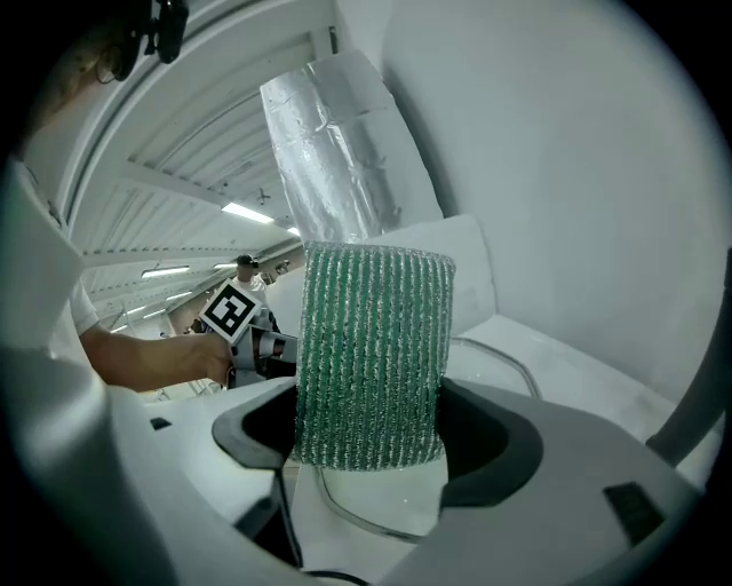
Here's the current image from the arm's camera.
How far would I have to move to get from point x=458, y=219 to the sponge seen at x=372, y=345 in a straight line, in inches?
Roughly 14.5 inches in a straight line.
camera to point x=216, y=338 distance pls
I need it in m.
Roughly 0.177 metres.
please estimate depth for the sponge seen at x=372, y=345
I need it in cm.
Approximately 9.1 centimetres.
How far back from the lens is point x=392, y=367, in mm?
88 millimetres or so.
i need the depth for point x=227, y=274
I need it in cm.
Point x=227, y=274 sits about 431.1 centimetres away.
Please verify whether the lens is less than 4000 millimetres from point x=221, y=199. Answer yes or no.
yes
